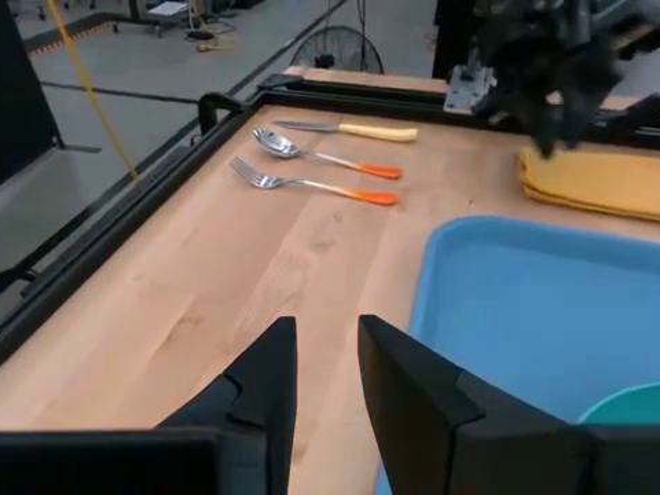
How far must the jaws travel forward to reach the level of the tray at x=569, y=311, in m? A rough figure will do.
Approximately 0.24 m.
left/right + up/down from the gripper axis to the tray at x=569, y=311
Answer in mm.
The gripper should go 234 mm right and 120 mm down.
